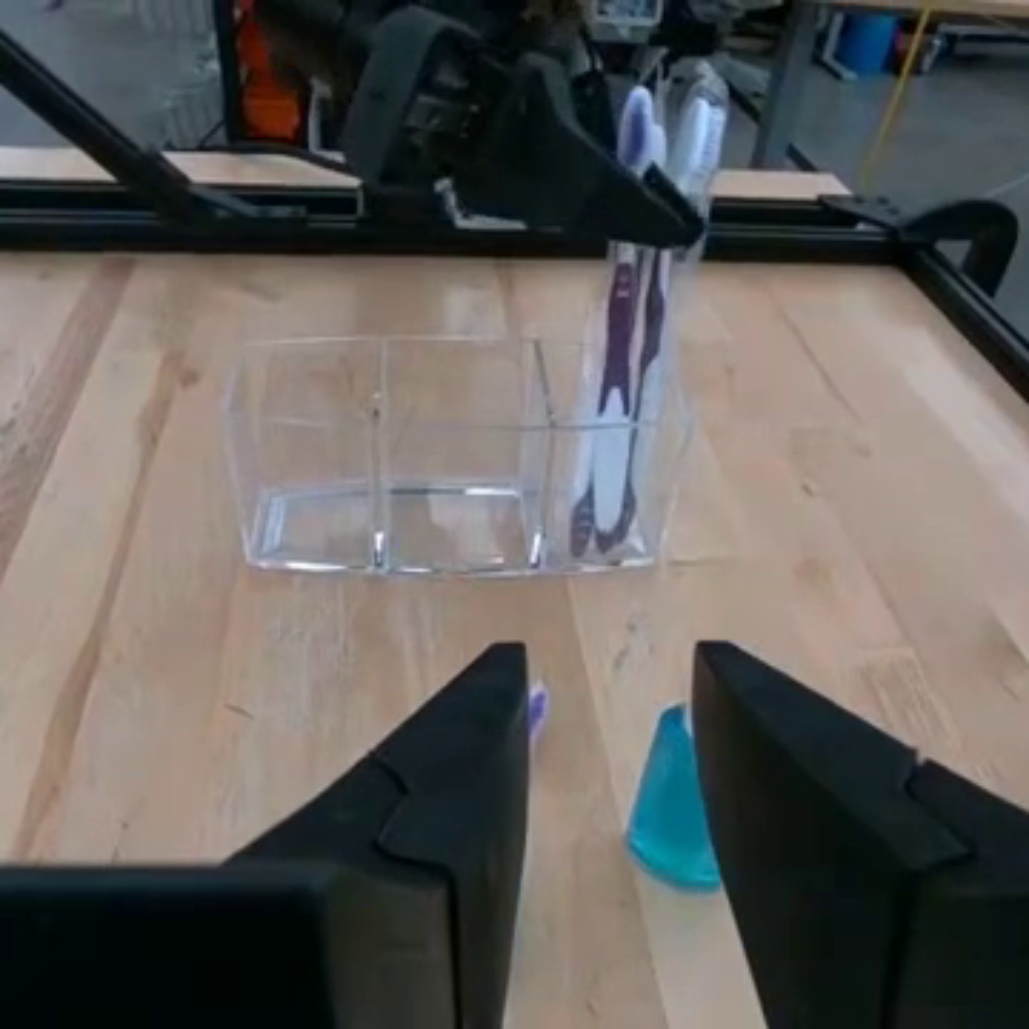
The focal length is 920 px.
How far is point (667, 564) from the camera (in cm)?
41.1
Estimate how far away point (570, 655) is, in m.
0.366
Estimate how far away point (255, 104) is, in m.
2.382
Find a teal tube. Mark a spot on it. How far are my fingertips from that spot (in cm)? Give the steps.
Where the fingertips would meet: at (610, 675), depth ~ 10.9 cm
Teal tube: at (673, 801), depth ~ 29.1 cm
Forward = object depth - fingertip depth = 29.1 - 10.9 = 18.2 cm
Right of the fingertips ~ 3.7 cm
Down from the fingertips ~ 7.1 cm
Distance = sqrt(forward**2 + right**2 + down**2) = sqrt(18.2**2 + 3.7**2 + 7.1**2) = 19.9 cm
